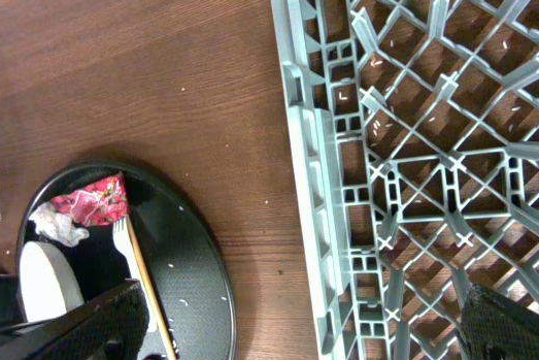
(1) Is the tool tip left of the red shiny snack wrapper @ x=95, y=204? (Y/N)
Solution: N.
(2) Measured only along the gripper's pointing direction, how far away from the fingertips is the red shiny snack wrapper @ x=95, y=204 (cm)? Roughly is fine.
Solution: 29 centimeters.
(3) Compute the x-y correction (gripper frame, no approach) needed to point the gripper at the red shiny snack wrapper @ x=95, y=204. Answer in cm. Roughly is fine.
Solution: 27 centimeters to the left; 13 centimeters down.
